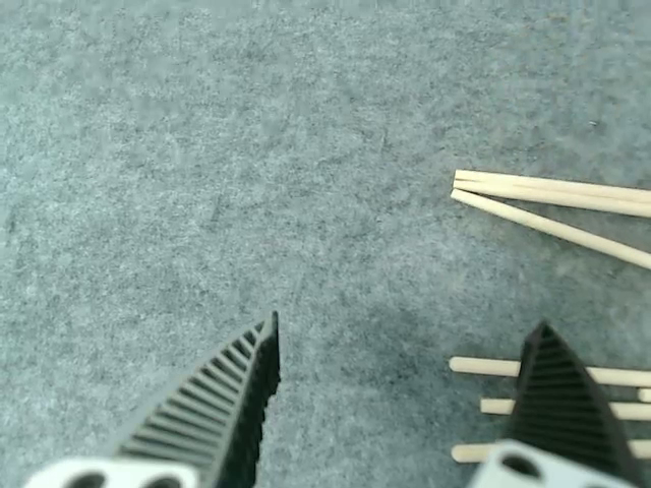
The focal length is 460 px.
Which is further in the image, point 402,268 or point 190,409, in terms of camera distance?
point 402,268

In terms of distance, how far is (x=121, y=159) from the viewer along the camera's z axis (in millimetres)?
213

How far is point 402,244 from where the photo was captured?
0.601 feet

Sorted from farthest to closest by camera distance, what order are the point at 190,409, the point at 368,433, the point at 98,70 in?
the point at 98,70 → the point at 368,433 → the point at 190,409

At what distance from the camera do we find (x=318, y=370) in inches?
6.72

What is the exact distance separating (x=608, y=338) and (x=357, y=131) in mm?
124

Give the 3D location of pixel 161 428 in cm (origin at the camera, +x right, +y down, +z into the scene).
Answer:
(-2.8, 3.5, 8.5)

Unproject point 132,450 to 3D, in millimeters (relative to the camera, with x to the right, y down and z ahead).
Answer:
(-31, 36, 80)

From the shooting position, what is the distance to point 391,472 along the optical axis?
0.515ft

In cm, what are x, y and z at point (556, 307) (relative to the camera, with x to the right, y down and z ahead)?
(8.7, 2.5, 16.6)

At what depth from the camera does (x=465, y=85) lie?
20.3cm

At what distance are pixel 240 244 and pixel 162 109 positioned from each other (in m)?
0.081

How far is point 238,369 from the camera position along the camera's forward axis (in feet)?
0.329

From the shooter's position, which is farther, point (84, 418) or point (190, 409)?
point (84, 418)

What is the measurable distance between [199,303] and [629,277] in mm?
160

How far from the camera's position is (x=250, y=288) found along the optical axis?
0.608ft

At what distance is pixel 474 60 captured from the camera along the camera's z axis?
0.207 m

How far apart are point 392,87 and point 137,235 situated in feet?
0.425

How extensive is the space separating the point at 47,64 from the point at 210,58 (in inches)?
3.32

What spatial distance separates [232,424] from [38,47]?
0.240 m

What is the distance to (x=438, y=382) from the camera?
0.164 m

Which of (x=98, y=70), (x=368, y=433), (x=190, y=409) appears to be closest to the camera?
(x=190, y=409)

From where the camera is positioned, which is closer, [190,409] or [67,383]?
[190,409]
